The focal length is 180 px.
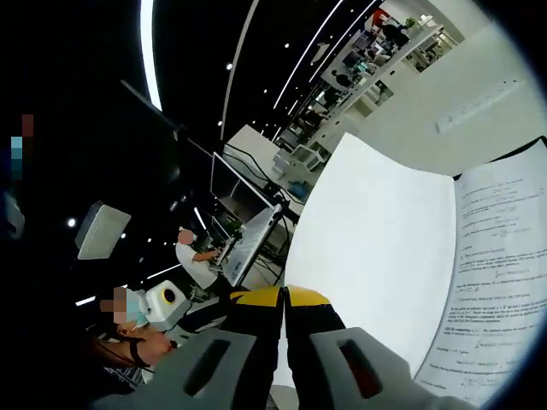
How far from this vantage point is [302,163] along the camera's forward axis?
3377 millimetres

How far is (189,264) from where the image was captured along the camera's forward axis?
6.596ft

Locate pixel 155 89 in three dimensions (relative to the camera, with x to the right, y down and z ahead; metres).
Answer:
(-1.319, -1.268, 1.243)

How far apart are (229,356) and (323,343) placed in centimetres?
3.5

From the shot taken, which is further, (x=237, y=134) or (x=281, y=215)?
(x=237, y=134)

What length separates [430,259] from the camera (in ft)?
0.48

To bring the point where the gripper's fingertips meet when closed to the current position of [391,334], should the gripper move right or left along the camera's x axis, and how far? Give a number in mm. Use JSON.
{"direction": "right", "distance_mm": 112}

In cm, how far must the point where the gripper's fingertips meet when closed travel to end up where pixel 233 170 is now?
41.5

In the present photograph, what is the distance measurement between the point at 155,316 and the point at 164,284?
5.6 centimetres

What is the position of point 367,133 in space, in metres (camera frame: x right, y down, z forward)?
(0.375, -0.327, 0.672)

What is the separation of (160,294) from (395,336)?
1.005 feet

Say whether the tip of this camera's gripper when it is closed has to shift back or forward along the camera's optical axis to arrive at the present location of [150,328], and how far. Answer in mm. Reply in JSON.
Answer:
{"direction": "forward", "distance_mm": 59}

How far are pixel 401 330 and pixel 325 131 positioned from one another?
2.92 m

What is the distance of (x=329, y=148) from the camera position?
2.79m

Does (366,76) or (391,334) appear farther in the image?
(366,76)

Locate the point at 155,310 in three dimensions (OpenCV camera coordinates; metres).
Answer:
(-0.178, 0.145, 0.181)

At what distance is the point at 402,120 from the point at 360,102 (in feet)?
8.38

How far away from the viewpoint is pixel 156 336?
180 mm

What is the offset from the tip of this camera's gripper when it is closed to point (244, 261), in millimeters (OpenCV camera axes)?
(-97, 75, 323)

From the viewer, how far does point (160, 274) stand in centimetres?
443.4

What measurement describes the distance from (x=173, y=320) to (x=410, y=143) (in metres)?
0.59

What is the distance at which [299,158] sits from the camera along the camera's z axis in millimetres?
3338

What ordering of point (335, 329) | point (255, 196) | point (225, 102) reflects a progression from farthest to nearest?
point (225, 102)
point (255, 196)
point (335, 329)

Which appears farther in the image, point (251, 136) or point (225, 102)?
point (251, 136)

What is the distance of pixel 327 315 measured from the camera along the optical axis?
75mm

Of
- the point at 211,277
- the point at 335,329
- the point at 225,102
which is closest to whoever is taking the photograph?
the point at 335,329

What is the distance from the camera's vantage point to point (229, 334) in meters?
0.06
